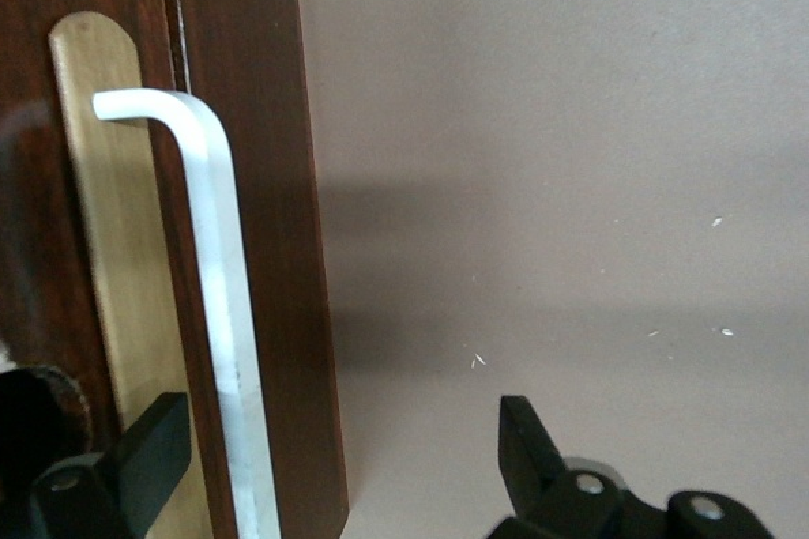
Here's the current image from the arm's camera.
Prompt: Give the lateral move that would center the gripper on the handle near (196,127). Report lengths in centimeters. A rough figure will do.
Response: It comes to 4 centimeters to the left.

